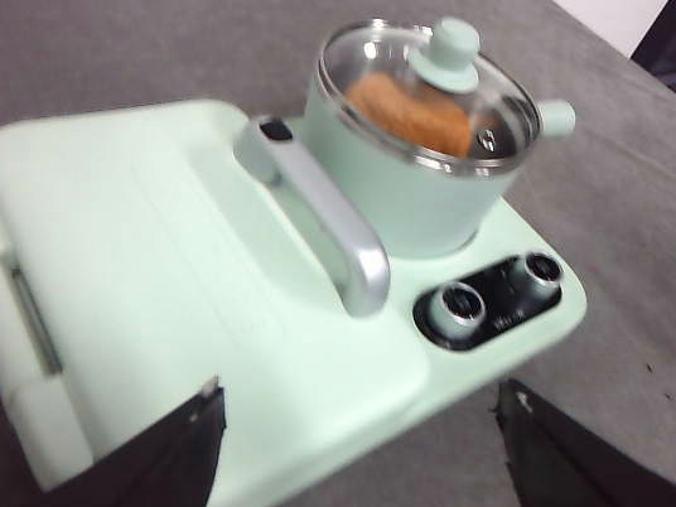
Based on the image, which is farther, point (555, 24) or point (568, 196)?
point (555, 24)

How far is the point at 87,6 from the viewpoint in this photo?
0.600m

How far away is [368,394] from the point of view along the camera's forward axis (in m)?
0.283

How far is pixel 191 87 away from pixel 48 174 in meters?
0.256

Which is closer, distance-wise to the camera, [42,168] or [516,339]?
[42,168]

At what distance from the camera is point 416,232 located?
37.6 centimetres

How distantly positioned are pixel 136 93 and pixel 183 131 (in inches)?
6.89

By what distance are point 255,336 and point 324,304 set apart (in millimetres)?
43

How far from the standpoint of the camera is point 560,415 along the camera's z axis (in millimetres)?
101

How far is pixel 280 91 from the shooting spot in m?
0.592

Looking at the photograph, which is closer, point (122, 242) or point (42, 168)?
point (122, 242)

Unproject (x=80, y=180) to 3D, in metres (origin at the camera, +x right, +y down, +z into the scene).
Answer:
(-0.145, -0.041, 0.331)

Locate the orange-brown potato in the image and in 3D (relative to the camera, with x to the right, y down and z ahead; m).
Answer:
[407,111], at (0.046, -0.093, 0.373)

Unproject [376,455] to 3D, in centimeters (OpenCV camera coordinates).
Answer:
(2.4, 12.8, 35.8)

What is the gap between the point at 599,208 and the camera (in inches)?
23.95

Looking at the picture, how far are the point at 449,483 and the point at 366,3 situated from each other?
2.118ft

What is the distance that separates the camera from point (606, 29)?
51.49 inches

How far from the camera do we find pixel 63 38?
0.556 meters
